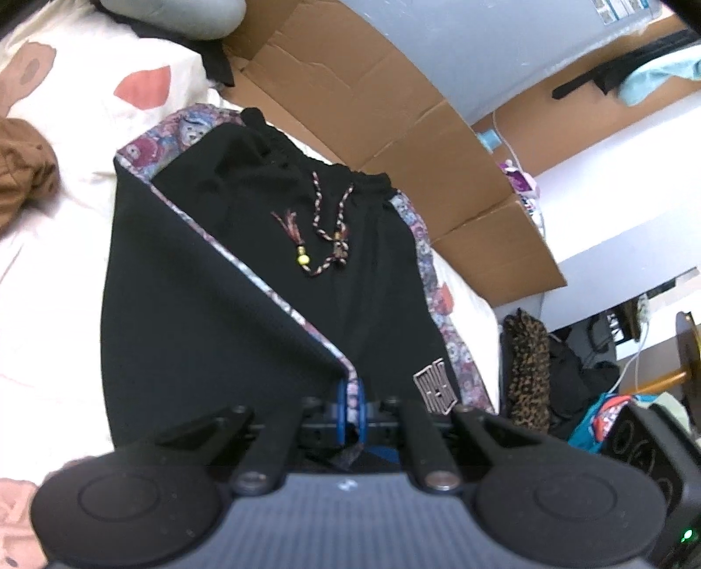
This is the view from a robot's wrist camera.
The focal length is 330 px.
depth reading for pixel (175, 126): 0.257 meters
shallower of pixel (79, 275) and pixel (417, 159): Pixel (79, 275)
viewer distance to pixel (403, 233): 0.497 meters
